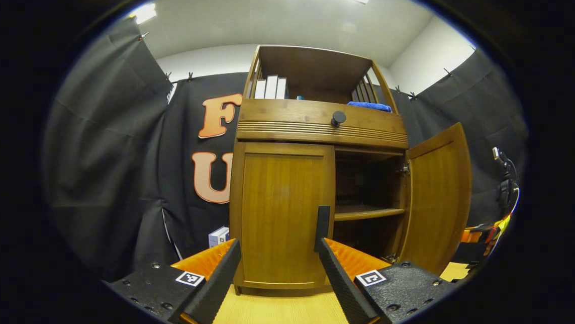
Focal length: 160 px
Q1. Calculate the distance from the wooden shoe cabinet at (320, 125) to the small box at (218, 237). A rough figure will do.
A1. Around 535 millimetres.

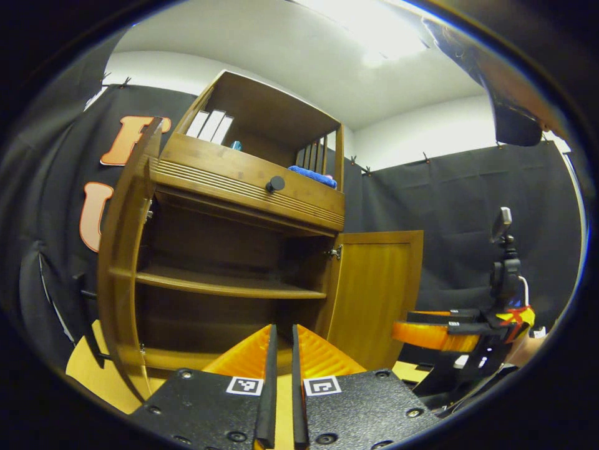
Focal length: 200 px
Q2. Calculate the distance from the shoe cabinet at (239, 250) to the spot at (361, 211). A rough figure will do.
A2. Around 1054 millimetres.

